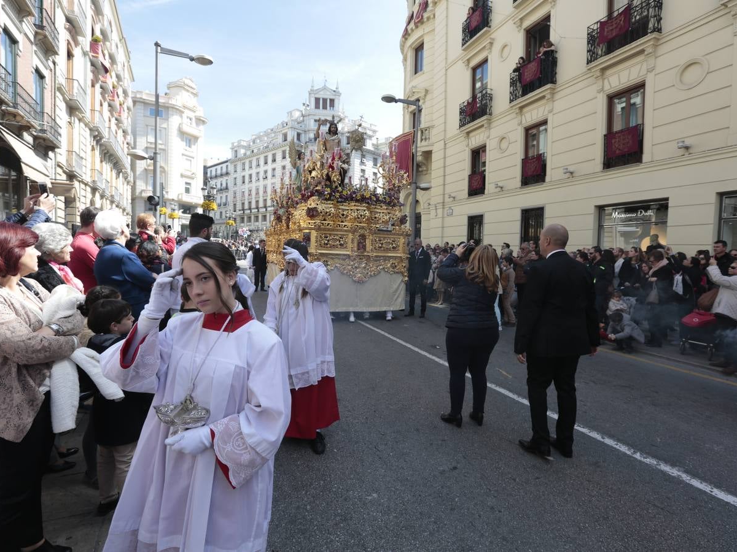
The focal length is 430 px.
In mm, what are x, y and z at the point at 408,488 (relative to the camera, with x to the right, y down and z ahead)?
(287, 1551, 3167)

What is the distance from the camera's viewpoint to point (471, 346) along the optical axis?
4.20 metres

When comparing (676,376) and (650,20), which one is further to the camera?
(650,20)

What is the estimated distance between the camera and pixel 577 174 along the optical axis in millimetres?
13275

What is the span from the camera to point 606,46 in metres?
12.3

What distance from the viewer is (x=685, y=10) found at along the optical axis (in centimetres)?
1039

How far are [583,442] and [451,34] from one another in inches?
786

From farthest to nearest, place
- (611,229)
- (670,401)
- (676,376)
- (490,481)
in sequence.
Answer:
(611,229)
(676,376)
(670,401)
(490,481)

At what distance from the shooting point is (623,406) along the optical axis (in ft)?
16.1

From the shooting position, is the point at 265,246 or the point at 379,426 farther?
the point at 265,246

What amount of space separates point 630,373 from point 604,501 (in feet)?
12.7

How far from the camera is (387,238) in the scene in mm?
10798

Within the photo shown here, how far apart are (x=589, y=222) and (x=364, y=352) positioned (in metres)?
9.10

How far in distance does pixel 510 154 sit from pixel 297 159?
8.38 metres

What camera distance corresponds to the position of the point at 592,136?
12833 mm

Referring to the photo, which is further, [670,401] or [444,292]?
[444,292]

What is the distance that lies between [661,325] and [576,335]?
5898mm

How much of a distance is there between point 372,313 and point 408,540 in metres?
8.63

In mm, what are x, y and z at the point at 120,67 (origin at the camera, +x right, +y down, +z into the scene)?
(-19498, -16402, 33724)

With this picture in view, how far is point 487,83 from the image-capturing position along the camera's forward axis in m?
17.3

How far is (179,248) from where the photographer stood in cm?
418

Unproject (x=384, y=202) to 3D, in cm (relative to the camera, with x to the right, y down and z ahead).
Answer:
(39, -185, 1087)

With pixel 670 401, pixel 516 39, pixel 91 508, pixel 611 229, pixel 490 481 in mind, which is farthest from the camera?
pixel 516 39
